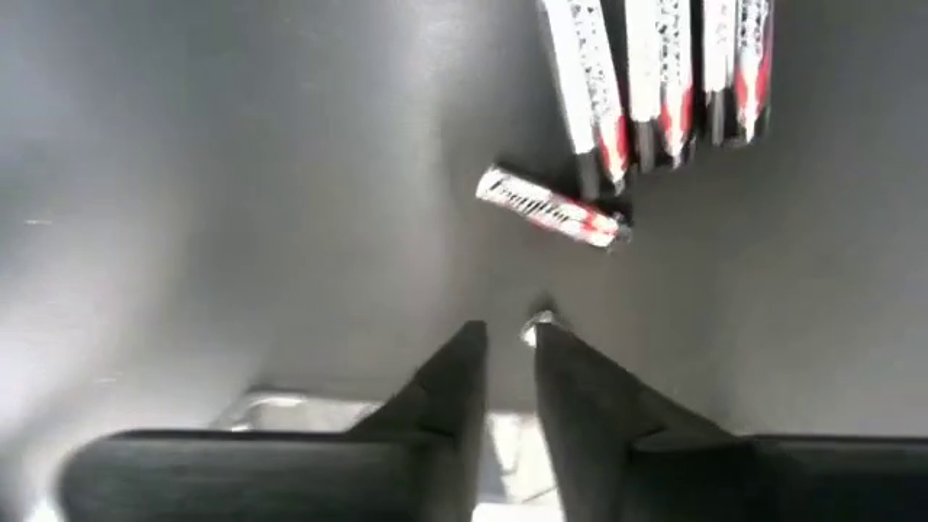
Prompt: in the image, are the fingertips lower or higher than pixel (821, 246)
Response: lower

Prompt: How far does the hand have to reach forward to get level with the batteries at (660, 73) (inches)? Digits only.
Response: 0.7

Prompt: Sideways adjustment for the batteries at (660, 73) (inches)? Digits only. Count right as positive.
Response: +1.3

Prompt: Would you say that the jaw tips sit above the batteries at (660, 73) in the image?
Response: no

